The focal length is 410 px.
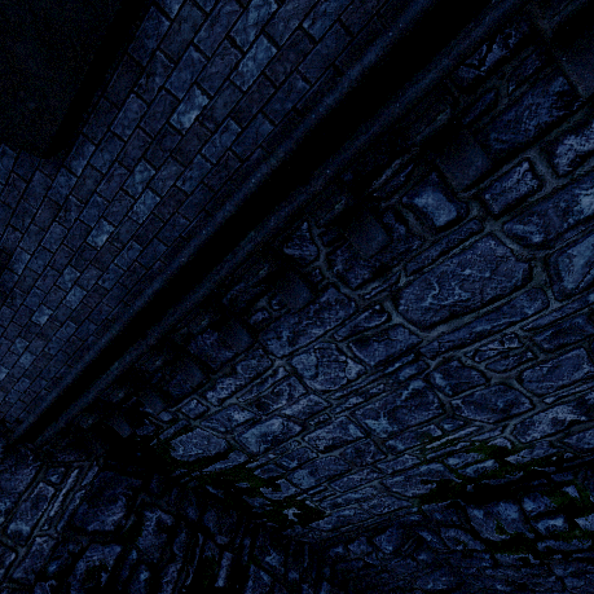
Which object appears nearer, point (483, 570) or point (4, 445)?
point (4, 445)

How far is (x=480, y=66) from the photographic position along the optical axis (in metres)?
3.12

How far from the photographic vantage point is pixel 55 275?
4.22 m

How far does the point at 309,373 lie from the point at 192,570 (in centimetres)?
448

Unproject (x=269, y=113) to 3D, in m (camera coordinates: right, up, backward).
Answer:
(-0.19, 1.30, -3.02)

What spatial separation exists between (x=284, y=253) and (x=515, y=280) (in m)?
2.35

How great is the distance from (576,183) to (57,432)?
24.0 ft

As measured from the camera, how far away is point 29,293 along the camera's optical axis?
4.42 metres

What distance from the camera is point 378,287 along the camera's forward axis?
442cm

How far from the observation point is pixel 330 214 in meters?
3.58

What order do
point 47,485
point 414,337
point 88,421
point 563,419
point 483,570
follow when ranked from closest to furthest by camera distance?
point 414,337, point 563,419, point 88,421, point 47,485, point 483,570

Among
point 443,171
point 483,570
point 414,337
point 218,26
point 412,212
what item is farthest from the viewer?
point 483,570

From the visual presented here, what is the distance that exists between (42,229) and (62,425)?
11.7ft

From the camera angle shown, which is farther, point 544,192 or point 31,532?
point 31,532

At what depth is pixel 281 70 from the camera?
9.34 feet

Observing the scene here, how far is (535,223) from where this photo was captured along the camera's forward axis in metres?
3.78

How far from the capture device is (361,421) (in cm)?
586

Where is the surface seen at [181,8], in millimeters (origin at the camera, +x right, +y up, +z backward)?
(-729, 1821, -2710)

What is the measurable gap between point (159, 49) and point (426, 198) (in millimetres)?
2407

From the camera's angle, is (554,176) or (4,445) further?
(4,445)

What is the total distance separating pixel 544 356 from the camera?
4711 mm

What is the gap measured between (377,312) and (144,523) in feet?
18.3

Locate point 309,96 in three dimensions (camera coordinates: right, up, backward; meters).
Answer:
(0.09, 1.38, -2.92)
